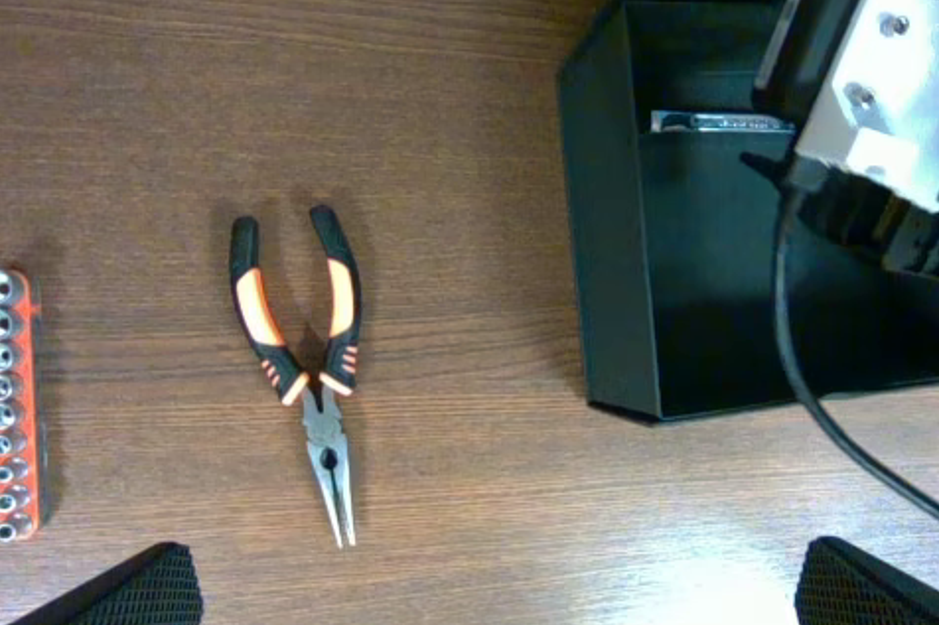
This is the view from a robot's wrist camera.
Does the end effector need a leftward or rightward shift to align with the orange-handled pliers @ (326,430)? left
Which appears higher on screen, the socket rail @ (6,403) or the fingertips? the socket rail @ (6,403)
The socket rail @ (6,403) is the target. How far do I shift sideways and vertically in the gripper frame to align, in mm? left by 215 mm and down by 71 mm
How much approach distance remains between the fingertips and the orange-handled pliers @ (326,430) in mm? 186 mm
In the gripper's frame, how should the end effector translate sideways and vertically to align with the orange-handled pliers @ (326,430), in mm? left by 84 mm and down by 98 mm
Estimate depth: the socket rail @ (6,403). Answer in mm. 276 mm
